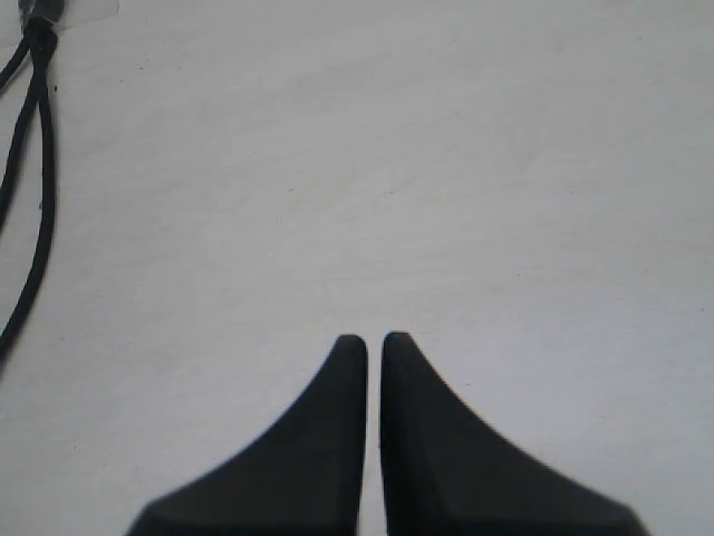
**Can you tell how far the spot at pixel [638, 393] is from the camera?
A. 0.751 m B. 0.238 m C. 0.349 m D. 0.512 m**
B

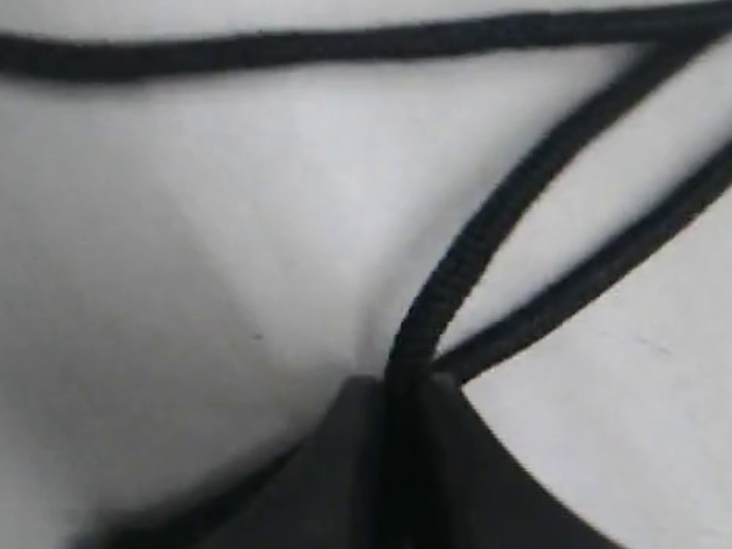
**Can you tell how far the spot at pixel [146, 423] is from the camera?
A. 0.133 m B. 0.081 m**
A

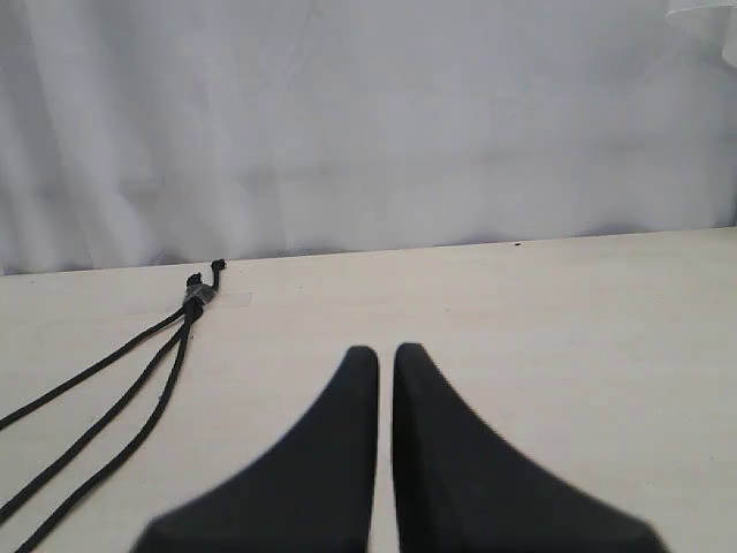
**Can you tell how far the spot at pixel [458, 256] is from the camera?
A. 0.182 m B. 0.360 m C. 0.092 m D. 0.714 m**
D

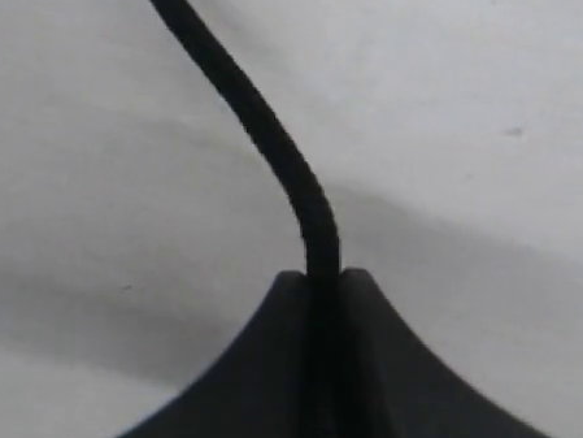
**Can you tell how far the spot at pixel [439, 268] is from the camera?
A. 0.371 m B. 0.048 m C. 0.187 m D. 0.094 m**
C

